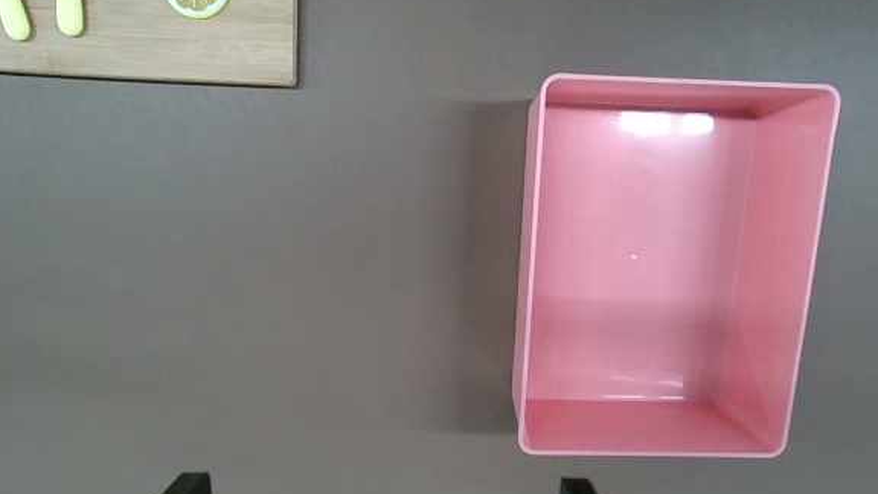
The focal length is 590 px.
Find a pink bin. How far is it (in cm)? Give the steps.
Position in the image: (528, 272)
Opposite edges: (522, 260), (813, 278)
Size in the image = √((813 - 522)² + (278 - 260)²) = 292 px
Physical size ≈ 25.0 cm
Distance = focal length · physical size / size in the image = 590 · 25.0 / 292 = 50.5 cm
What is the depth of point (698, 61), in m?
0.549
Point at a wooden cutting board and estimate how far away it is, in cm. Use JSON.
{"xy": [124, 51], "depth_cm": 53.3}
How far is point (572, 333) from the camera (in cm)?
59.6
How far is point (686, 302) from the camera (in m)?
0.592
